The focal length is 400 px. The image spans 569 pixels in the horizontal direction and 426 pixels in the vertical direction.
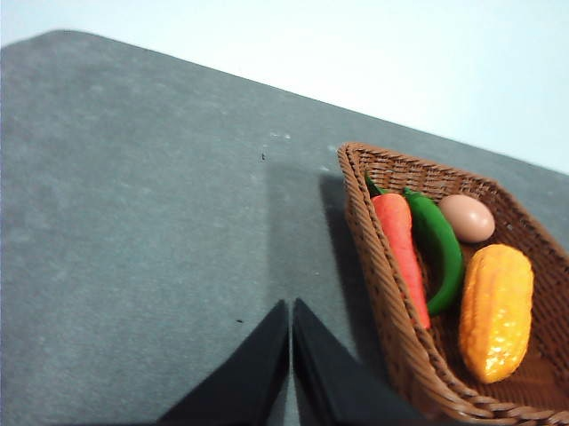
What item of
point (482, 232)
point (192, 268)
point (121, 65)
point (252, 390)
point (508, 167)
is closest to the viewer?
point (252, 390)

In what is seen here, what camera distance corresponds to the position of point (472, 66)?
2.351 ft

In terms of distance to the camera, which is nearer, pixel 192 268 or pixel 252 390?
pixel 252 390

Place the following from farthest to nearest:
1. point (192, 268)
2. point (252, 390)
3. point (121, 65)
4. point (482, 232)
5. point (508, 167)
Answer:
point (508, 167), point (121, 65), point (482, 232), point (192, 268), point (252, 390)

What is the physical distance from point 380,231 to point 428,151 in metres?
0.452

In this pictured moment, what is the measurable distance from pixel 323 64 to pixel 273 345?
0.692 meters

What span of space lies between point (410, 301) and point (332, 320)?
78mm

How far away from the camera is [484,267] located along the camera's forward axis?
308 mm

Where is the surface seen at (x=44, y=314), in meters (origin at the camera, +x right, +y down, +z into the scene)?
(-0.142, 0.058, 0.233)

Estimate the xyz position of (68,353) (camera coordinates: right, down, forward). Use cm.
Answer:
(-12.0, 7.5, 21.8)

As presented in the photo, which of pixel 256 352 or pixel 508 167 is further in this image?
pixel 508 167

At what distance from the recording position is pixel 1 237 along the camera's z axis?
0.269m

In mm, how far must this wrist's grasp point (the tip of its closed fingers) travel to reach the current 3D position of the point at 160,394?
133

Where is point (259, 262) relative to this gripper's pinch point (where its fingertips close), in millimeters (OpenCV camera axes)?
(-27, 10, 201)

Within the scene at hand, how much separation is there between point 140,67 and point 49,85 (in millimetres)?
165

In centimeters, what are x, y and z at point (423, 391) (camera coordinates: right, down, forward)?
(6.4, 8.6, 19.6)

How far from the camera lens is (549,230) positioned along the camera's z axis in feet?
1.826

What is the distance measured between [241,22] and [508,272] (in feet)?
1.897

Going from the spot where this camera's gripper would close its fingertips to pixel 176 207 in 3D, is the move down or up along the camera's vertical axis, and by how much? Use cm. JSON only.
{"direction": "up", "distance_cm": 3.5}

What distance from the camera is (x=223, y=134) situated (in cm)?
50.3

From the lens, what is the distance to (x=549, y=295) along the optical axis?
13.31 inches

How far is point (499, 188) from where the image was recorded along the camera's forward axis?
44.6 centimetres

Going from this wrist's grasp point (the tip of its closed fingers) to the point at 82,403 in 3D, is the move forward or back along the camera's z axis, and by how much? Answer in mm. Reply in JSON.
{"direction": "forward", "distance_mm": 76}

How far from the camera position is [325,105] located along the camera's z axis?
28.94 inches

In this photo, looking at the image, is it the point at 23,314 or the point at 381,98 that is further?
the point at 381,98

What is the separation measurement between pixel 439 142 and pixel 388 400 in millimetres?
745

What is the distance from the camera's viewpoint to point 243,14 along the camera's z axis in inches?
26.43
